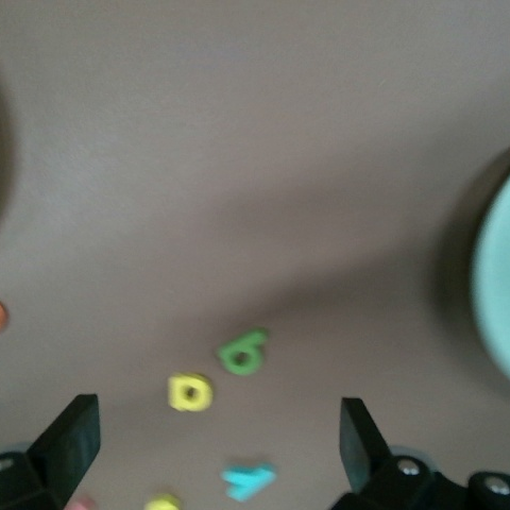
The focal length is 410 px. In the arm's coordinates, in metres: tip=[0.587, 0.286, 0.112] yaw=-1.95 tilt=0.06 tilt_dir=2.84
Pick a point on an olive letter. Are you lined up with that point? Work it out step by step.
Olive letter: pixel (244, 352)
Going straight down, the gripper lands at: (231, 316)
Gap right in the image ~ 0.009 m
Gap up in the image ~ -0.025 m
Image right, in the arm's axes = (cos(yaw), sin(yaw)) = (cos(-1.95), sin(-1.95)) = (-0.370, -0.929)
Image up, in the arm's axes = (-sin(yaw), cos(yaw)) = (0.929, -0.370)
Move = gap right * image right + gap up * image up = 0.009 * (-0.370, -0.929) + (-0.025) * (0.929, -0.370) = (-0.027, 0.001) m
New position = tip + move = (0.587, 0.286) + (-0.027, 0.001) = (0.560, 0.287) m
Distance to move = sqrt((-0.027)**2 + 0.001**2) = 0.027 m
Lined up (within 0.02 m)? 0.027 >= 0.02, so no
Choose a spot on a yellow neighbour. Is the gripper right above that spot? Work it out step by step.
Yellow neighbour: pixel (189, 392)
Going straight down, the gripper lands at: (231, 316)
Gap right in the image ~ -0.030 m
Gap up in the image ~ -0.056 m
Image right, in the arm's axes = (cos(yaw), sin(yaw)) = (cos(-1.95), sin(-1.95)) = (-0.370, -0.929)
Image up, in the arm's axes = (-sin(yaw), cos(yaw)) = (0.929, -0.370)
Move = gap right * image right + gap up * image up = -0.030 * (-0.370, -0.929) + (-0.056) * (0.929, -0.370) = (-0.041, 0.049) m
New position = tip + move = (0.587, 0.286) + (-0.041, 0.049) = (0.546, 0.335) m
Distance to move = sqrt((-0.041)**2 + 0.049**2) = 0.064 m
Lined up (within 0.02 m)? 0.064 >= 0.02, so no
